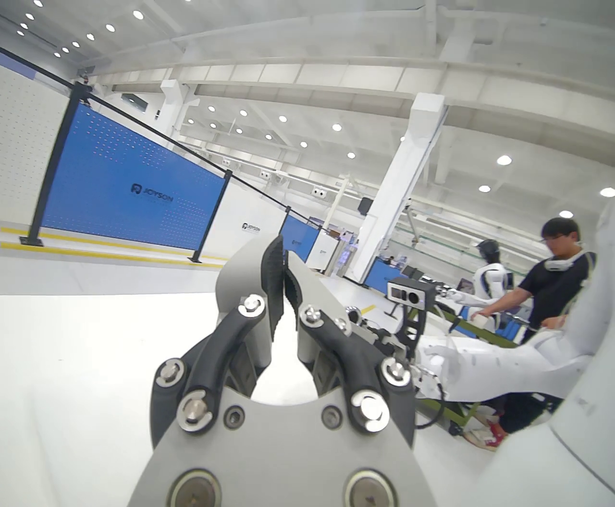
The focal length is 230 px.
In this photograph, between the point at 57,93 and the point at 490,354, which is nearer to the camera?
the point at 490,354

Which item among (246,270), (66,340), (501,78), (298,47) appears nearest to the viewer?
(246,270)

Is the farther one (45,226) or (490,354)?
(45,226)

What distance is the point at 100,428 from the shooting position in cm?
24.1

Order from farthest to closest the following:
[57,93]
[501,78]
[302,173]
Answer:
[302,173] → [501,78] → [57,93]

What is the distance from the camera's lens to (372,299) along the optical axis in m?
5.752

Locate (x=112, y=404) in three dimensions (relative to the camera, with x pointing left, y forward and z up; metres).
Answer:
(0.228, 0.275, -0.189)

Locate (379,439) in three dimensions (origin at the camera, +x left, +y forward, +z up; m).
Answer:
(-0.026, 0.065, -0.054)

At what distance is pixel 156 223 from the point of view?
229.6cm

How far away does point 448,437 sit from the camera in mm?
1581

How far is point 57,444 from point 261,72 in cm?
742.3

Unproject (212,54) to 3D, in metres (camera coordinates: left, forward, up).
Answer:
(2.173, 6.085, 5.607)

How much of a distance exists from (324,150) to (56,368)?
825.8cm

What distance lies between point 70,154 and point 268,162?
6.760 metres

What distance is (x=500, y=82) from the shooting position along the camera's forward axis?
3.735 m

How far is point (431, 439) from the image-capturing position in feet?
4.963

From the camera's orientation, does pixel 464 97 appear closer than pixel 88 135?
No

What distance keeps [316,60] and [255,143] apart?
3.344 meters

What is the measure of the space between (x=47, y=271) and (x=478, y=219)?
875.2 centimetres

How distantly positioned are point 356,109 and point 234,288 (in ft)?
23.010

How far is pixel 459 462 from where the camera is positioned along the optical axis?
1.355 meters

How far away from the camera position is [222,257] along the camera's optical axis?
3.207 meters

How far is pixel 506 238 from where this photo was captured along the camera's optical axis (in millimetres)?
6062
